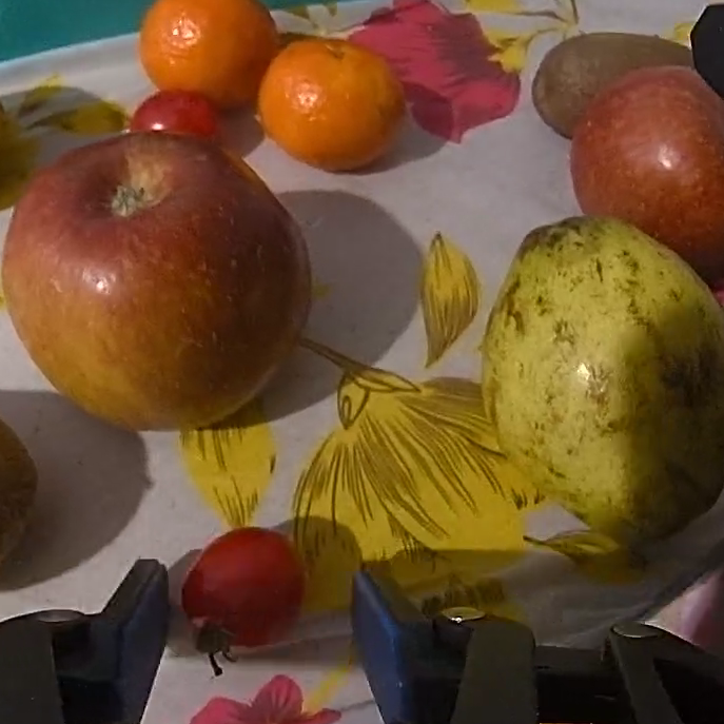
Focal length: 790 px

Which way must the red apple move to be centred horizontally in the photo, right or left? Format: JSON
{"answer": "right"}
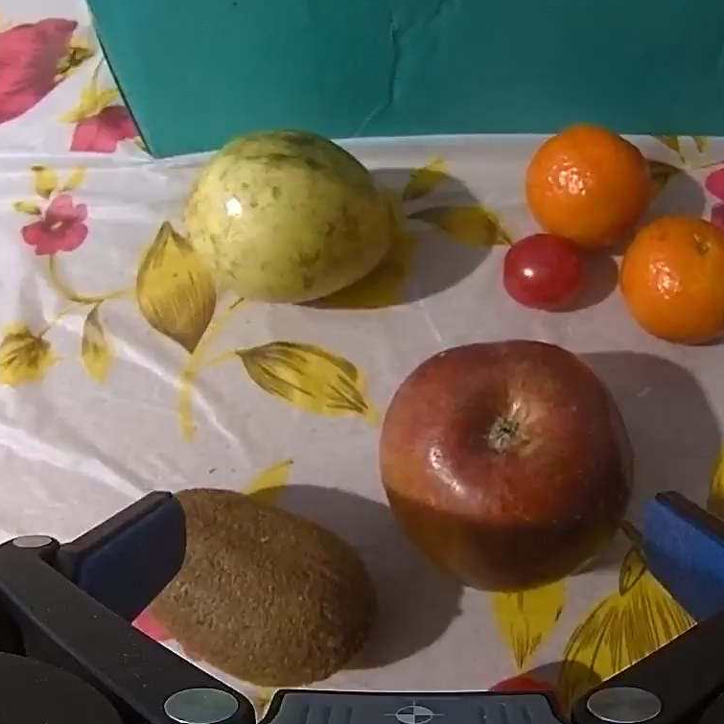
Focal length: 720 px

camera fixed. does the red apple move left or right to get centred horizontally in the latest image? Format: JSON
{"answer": "left"}
